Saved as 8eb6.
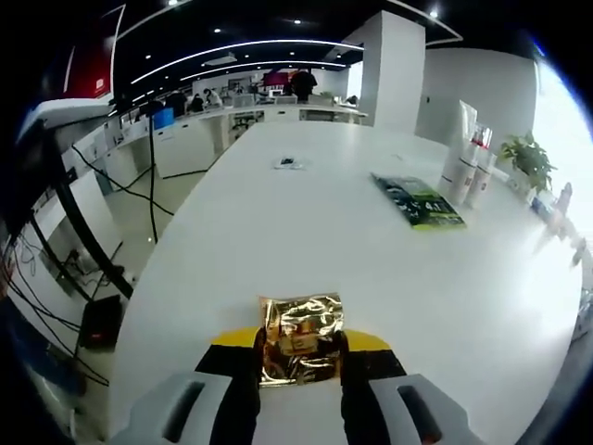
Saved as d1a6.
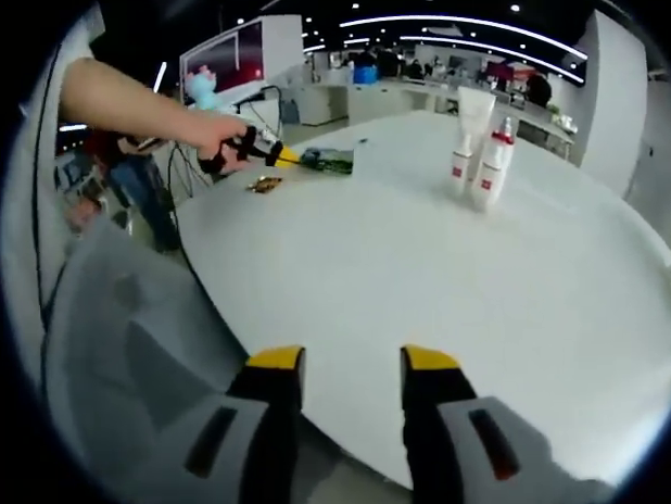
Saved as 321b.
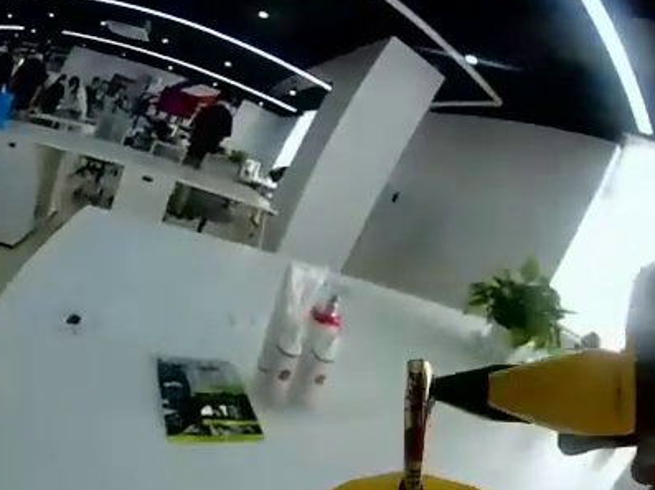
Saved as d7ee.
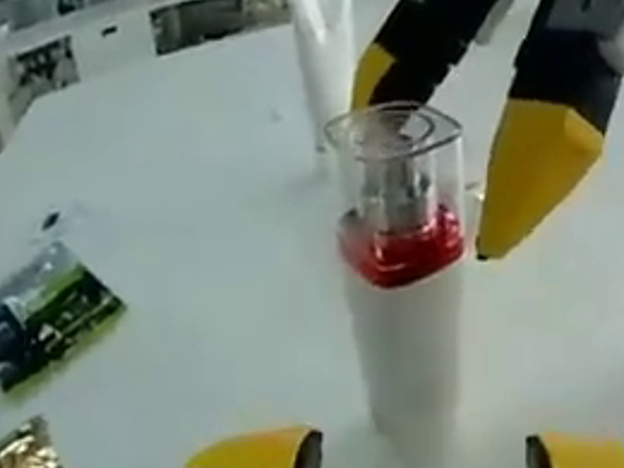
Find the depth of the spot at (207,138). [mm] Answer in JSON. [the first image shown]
{"value_mm": 1939}
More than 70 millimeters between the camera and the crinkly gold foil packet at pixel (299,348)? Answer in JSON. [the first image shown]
{"value": true}
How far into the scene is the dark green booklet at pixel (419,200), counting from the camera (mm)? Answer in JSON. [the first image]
{"value_mm": 259}
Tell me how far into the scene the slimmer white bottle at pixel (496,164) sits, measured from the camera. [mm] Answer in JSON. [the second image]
{"value_mm": 248}
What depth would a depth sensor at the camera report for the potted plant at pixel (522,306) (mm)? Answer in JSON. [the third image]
{"value_mm": 988}
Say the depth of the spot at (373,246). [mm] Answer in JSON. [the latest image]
{"value_mm": 163}
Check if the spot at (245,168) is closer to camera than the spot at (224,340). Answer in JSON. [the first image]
{"value": false}
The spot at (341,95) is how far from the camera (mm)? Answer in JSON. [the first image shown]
{"value_mm": 4361}
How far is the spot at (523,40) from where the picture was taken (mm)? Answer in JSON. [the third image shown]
{"value_mm": 2108}
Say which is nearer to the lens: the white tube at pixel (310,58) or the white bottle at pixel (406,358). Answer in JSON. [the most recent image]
{"value": "white bottle"}
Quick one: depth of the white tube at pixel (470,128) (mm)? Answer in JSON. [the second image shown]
{"value_mm": 265}
